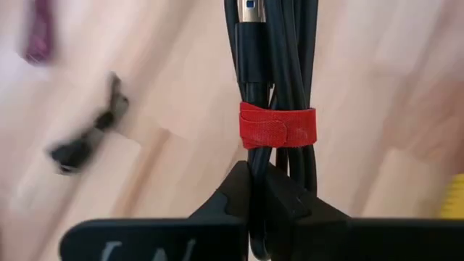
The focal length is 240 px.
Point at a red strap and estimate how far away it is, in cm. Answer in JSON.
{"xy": [278, 125], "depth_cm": 8.7}
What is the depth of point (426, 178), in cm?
23.4
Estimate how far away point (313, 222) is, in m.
0.055
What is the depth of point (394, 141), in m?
0.240
